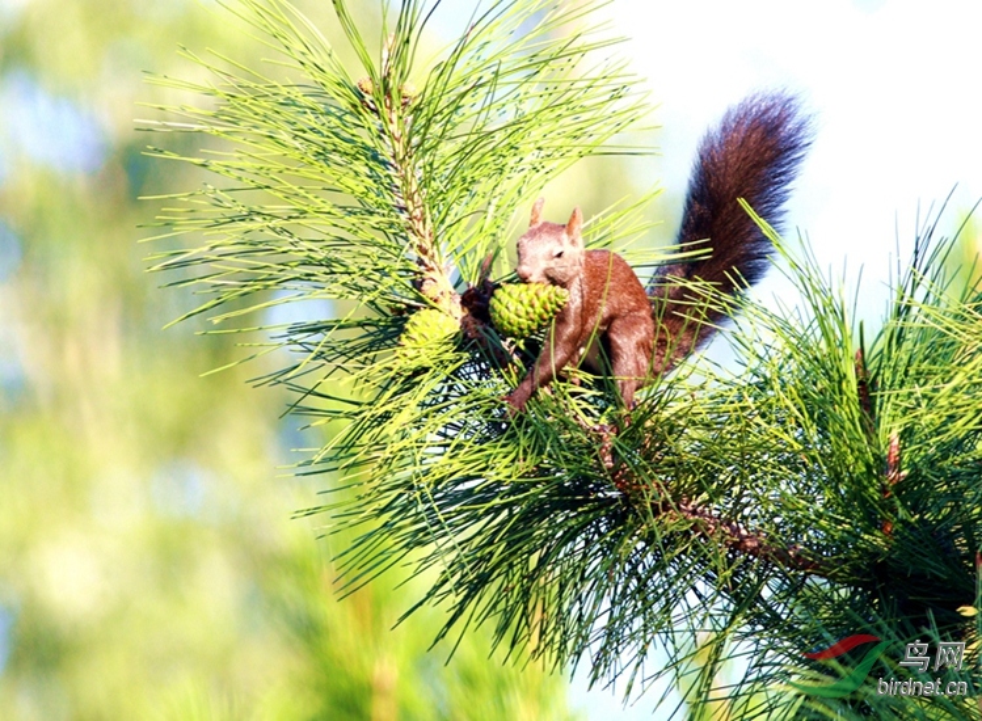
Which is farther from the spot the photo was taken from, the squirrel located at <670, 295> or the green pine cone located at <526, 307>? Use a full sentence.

Measured from the camera, the farther of the squirrel located at <670, 295> and the green pine cone located at <526, 307> is the squirrel.

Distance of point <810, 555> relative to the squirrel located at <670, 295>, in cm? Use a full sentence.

The distance of the squirrel located at <670, 295> from point <810, 555> is about 32.3cm.

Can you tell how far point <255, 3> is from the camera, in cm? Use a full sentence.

The camera sees point <255, 3> at a depth of 93.0cm.

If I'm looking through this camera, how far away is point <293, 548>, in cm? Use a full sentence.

Seen from the camera, point <293, 548> lies at a depth of 127.7cm.

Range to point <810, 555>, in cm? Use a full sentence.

The depth of point <810, 555> is 82.7cm.

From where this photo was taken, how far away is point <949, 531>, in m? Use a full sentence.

Seen from the camera, point <949, 531> lies at a depth of 0.805m.

